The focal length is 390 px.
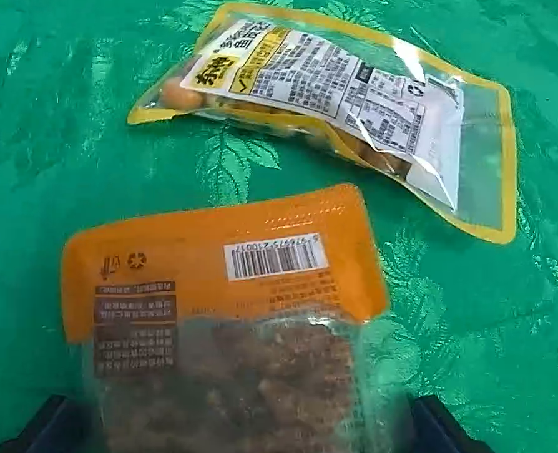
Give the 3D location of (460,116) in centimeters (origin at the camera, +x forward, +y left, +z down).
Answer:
(14.0, -7.4, -4.7)

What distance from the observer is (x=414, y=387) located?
4.25 inches

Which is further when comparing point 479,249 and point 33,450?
point 479,249

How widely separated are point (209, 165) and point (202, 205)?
0.059 feet

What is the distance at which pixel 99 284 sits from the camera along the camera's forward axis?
0.111 metres

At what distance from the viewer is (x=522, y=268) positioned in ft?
0.433

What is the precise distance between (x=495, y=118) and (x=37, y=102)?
0.208 metres

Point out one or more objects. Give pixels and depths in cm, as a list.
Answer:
- orange-topped pouch (228, 376): 9.8 cm
- yellow-edged pouch (348, 107): 12.7 cm

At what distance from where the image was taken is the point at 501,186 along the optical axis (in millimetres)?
128

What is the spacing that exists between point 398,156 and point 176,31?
0.135m

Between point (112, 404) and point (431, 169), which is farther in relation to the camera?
point (431, 169)

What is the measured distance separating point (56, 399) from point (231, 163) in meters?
0.099

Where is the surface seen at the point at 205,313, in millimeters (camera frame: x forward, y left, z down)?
(108, 21, 25)

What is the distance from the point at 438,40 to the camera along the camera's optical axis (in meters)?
0.200

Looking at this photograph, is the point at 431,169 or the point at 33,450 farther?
the point at 431,169

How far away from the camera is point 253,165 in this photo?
141mm

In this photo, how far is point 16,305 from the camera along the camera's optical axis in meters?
0.109

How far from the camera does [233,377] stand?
9.8cm
